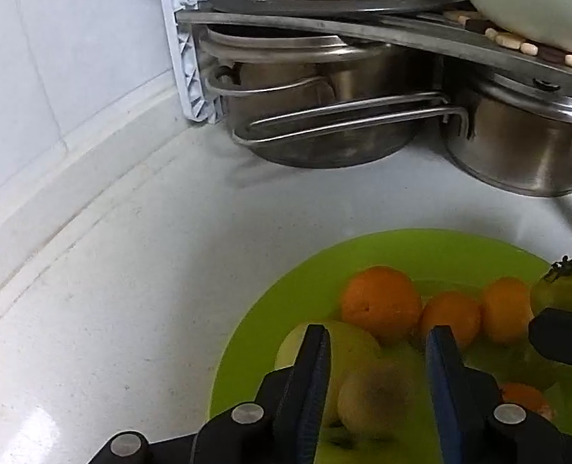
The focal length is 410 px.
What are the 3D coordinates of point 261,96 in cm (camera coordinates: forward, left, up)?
(28.3, 2.0, 9.6)

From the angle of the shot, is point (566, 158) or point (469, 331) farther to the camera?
point (566, 158)

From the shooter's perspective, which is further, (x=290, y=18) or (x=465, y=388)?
(x=290, y=18)

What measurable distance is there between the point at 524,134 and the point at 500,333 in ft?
0.491

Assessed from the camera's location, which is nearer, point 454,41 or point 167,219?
point 454,41

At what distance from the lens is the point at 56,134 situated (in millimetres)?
307

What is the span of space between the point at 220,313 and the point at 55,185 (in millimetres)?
189

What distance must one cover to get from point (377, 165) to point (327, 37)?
122mm

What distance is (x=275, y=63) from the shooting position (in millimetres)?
261

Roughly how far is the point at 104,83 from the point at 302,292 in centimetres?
25.9

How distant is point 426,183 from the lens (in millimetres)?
307

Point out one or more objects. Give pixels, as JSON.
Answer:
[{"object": "brownish kiwi", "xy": [373, 401]}]

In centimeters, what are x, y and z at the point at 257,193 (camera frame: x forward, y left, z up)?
(32.1, 2.3, 2.9)

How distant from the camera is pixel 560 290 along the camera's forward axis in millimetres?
114

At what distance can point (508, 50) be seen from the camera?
18.8 centimetres

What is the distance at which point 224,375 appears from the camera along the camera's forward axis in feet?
0.634

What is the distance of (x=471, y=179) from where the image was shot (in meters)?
0.304

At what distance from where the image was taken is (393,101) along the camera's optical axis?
0.269 metres
